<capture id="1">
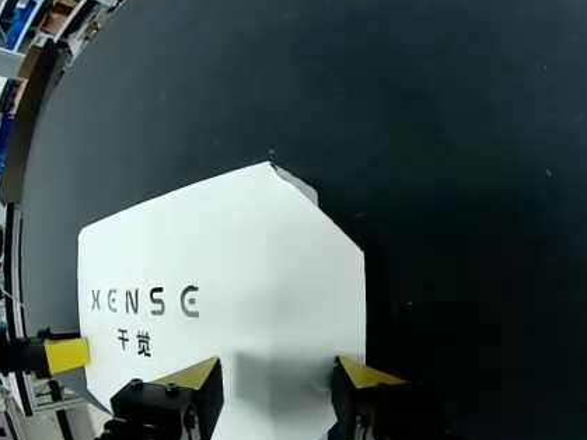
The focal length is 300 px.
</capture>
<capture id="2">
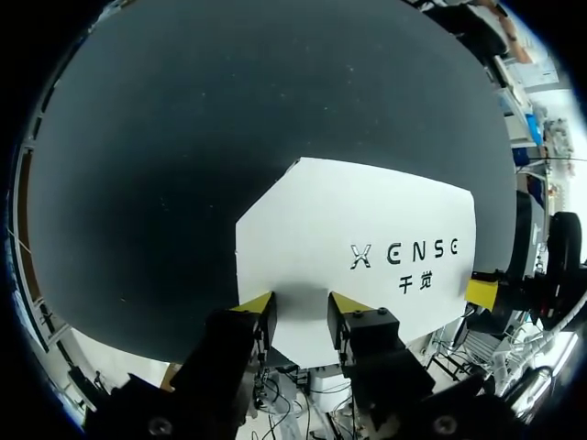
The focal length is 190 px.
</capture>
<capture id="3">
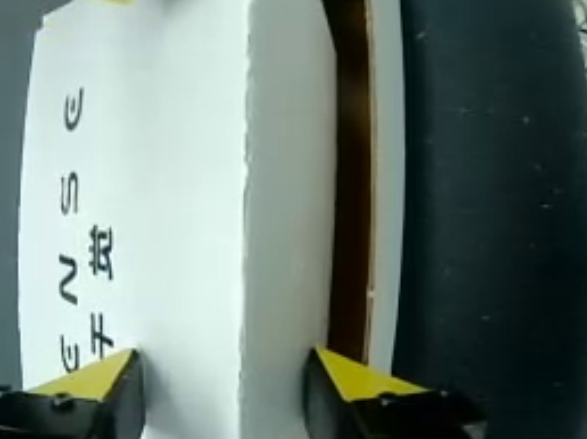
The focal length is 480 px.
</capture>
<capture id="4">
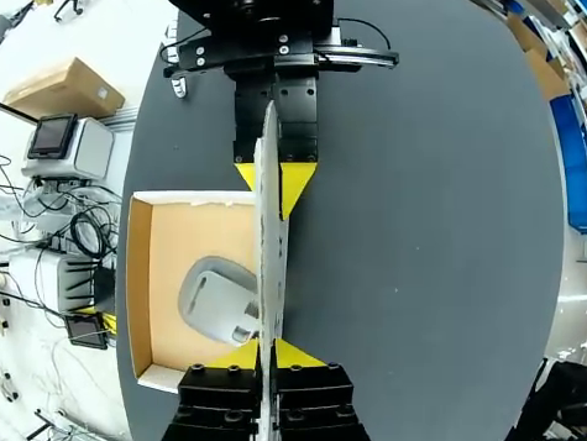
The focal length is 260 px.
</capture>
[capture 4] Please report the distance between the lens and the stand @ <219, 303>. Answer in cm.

~23.2 cm

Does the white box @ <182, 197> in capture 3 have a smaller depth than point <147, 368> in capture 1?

yes

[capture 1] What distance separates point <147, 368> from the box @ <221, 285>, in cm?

~8.1 cm

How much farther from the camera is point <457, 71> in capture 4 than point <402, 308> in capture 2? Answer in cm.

15.6 cm

